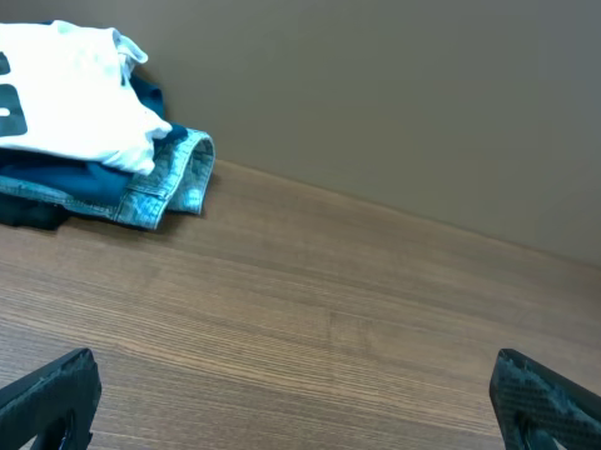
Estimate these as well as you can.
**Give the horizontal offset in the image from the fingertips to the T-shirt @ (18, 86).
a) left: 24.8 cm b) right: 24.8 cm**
a) left: 24.8 cm

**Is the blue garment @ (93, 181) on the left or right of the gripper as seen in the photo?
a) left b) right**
a) left

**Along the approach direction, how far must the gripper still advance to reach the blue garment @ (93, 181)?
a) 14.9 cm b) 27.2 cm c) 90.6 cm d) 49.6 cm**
b) 27.2 cm

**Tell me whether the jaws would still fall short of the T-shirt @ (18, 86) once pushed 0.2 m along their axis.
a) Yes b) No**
a) Yes

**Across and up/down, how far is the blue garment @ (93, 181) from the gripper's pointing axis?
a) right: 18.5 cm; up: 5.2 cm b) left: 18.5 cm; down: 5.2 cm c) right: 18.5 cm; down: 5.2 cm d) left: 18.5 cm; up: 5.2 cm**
b) left: 18.5 cm; down: 5.2 cm

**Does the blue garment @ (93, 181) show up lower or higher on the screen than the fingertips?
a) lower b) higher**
b) higher

